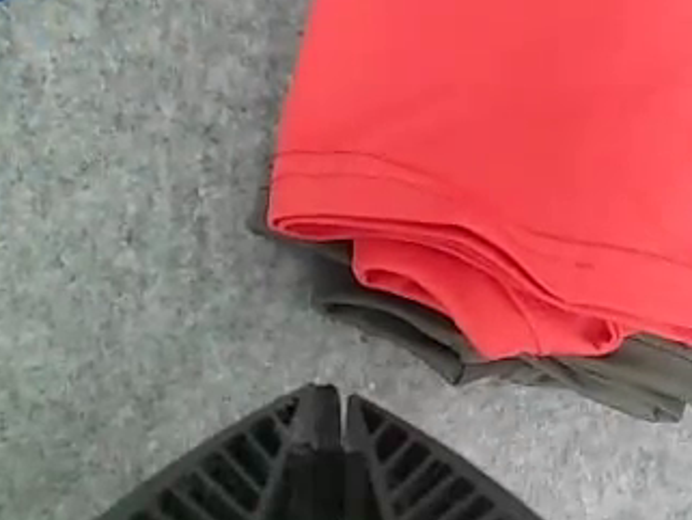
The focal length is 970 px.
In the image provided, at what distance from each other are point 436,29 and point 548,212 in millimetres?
59

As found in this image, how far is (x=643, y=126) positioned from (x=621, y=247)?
3.6 centimetres

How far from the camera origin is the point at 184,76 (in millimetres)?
283

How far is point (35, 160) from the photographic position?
273 mm

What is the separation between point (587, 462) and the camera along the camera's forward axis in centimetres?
32.2

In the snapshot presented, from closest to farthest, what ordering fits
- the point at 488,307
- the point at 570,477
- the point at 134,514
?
the point at 134,514, the point at 488,307, the point at 570,477

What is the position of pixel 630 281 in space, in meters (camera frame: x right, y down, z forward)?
(0.077, 0.006, 0.260)

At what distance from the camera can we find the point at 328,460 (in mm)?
123

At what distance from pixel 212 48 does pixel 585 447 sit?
6.93 inches

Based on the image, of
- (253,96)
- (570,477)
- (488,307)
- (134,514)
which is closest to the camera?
(134,514)

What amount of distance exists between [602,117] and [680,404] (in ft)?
0.314

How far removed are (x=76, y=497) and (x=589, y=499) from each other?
164 millimetres

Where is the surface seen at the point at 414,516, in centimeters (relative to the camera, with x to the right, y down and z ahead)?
(0.8, 2.8, 10.6)

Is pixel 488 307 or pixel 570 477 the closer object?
pixel 488 307

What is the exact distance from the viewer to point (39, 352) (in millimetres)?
273

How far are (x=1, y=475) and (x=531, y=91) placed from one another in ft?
0.585

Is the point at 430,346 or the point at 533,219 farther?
the point at 430,346

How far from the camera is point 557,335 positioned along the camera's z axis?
0.267 meters

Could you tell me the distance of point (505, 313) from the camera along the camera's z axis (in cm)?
26.1

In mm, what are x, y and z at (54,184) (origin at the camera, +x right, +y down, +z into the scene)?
(-80, -21, 274)

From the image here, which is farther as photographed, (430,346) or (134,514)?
(430,346)

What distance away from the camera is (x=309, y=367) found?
0.295 m

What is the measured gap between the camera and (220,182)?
286mm
